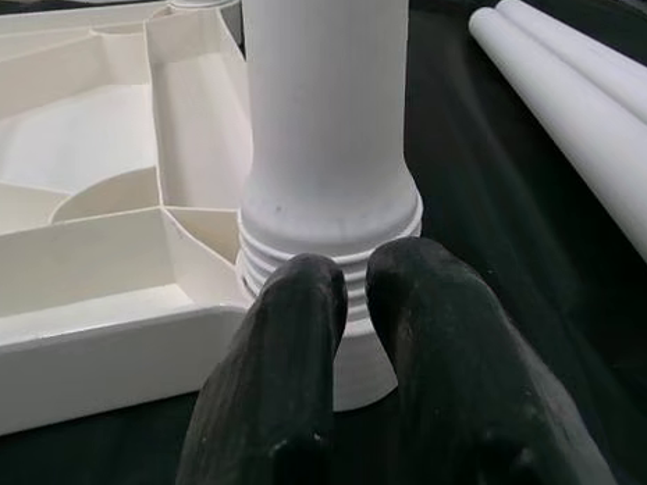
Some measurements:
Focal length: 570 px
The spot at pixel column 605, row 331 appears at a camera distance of 165 mm.
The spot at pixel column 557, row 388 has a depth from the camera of 64 mm.
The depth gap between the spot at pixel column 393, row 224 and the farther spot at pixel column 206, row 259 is 31 mm.
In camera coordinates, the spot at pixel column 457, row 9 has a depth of 429 mm.
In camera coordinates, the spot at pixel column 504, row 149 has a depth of 255 mm.
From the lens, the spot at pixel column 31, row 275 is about 167 mm away.
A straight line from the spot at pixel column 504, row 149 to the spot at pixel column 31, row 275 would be 200 mm long.
